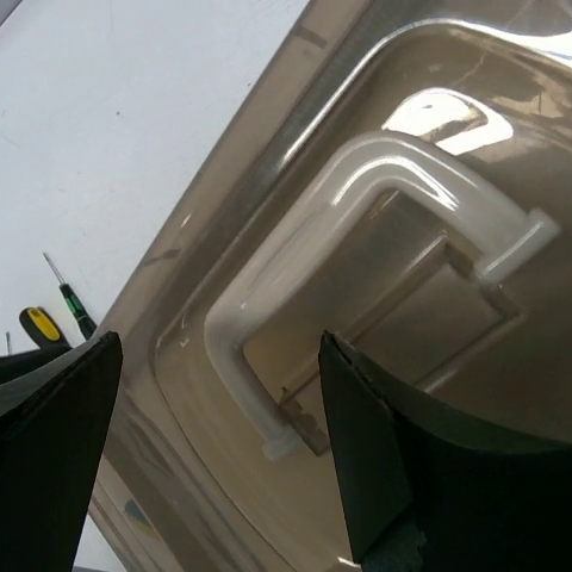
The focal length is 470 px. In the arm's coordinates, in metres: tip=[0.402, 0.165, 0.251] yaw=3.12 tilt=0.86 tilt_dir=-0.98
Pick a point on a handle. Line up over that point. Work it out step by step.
Handle: at (335, 227)
Going straight down, the gripper lands at: (260, 326)
Offset right in the image ~ 0.028 m
Offset up in the image ~ 0.037 m
Image right, in the arm's axes = (cos(yaw), sin(yaw)) = (cos(3.12), sin(3.12)) = (-1.000, 0.022)
Image up, in the arm's axes = (-sin(yaw), cos(yaw)) = (-0.022, -1.000)
Move = offset right * image right + offset up * image up = 0.028 * (-1.000, 0.022) + 0.037 * (-0.022, -1.000) = (-0.029, -0.036) m
Target = tip + move = (0.402, 0.165) + (-0.029, -0.036) = (0.373, 0.129) m
Length of the move = sqrt((-0.029)**2 + (-0.036)**2) = 0.046 m
Lined up already (within 0.02 m)? 0.046 >= 0.02, so no
